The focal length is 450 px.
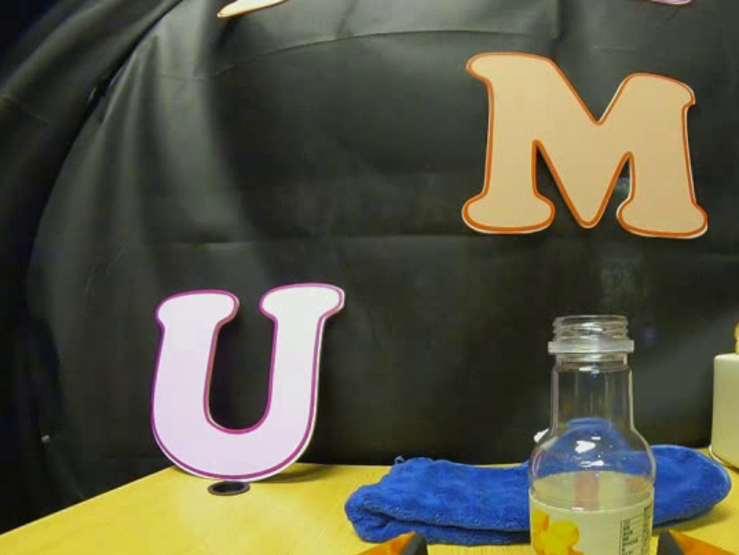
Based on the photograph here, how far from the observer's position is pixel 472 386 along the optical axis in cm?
52.3

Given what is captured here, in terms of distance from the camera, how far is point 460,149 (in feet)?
1.84

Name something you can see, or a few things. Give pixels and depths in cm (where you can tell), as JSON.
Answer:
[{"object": "blue towel", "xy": [491, 499], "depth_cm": 31.7}, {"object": "clear water bottle", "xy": [589, 492]}]

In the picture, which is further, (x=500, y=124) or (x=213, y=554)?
(x=500, y=124)

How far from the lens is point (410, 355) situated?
1.793 ft

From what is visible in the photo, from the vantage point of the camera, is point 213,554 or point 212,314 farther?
point 212,314

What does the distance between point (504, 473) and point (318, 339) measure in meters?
0.29

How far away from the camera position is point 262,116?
2.104 feet

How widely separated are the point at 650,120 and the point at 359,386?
0.59 m

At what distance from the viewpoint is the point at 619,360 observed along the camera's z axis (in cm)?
15.3

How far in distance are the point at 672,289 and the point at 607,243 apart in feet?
0.38

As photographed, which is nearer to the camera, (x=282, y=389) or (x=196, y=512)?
(x=196, y=512)

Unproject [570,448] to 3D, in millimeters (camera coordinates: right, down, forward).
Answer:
(75, 75, 145)

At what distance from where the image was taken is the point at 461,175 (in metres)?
0.56

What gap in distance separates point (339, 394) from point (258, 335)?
14.3 cm

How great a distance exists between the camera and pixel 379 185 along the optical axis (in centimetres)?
58.4

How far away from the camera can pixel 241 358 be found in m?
0.59

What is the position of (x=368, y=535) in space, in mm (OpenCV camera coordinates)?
(-19, 227, 301)
